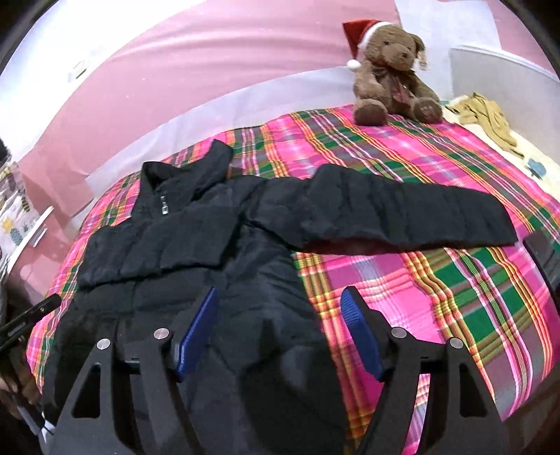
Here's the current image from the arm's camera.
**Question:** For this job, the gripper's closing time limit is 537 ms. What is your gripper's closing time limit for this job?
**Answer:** 537 ms.

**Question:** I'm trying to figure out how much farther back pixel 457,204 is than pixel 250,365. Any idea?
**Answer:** 0.075 metres.

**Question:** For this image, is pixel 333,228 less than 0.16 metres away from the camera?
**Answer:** No.

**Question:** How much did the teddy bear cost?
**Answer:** I can't tell that from the photo.

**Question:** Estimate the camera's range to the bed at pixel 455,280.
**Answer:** 0.184 metres.

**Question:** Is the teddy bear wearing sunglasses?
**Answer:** No, it isn't.

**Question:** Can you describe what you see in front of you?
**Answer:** I see a brightly striped, multicoloured cover with a black long-sleeved garment and other dark clothing spread out on it. A brown teddy bear in a red and white Santa hat sits at the back, near a yellowish cloth on the right. Dark gripper fingers with blue pads reach in from the bottom of the view.

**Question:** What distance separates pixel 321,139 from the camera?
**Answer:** 0.568 metres.

